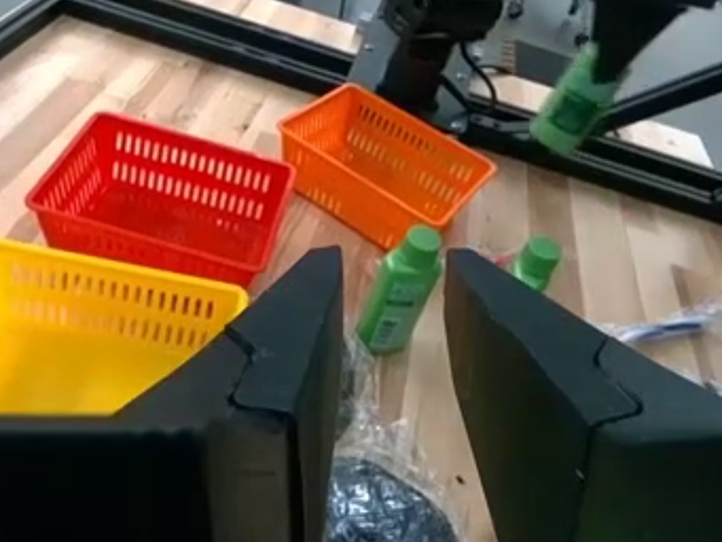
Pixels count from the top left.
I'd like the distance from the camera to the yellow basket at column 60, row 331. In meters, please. I'd say 0.404 m.
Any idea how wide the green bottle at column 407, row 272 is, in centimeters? It measures about 3.3 cm.
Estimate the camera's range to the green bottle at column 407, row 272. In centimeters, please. Estimated at 41.5 cm.
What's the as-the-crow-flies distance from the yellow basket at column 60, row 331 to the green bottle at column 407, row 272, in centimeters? Roughly 20.9 cm in a straight line.
